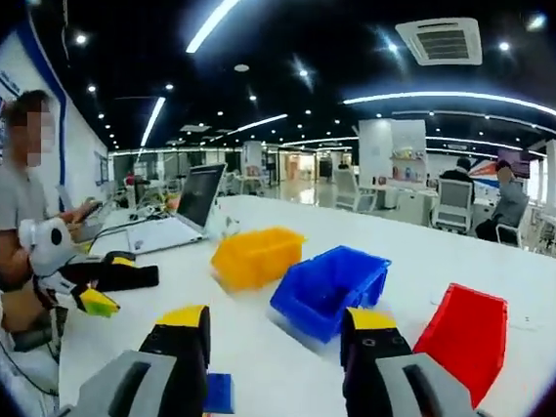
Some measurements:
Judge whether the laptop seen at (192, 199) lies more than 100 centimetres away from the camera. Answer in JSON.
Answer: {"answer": false}
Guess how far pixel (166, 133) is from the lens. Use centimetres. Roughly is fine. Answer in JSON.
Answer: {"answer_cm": 491}
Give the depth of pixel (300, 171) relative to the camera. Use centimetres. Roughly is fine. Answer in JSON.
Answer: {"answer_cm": 484}
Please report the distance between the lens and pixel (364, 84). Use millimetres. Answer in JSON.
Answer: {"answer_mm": 2966}
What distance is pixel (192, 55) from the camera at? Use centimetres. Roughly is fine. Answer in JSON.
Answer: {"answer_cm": 219}
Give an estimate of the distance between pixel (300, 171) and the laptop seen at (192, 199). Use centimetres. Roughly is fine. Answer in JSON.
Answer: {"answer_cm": 426}
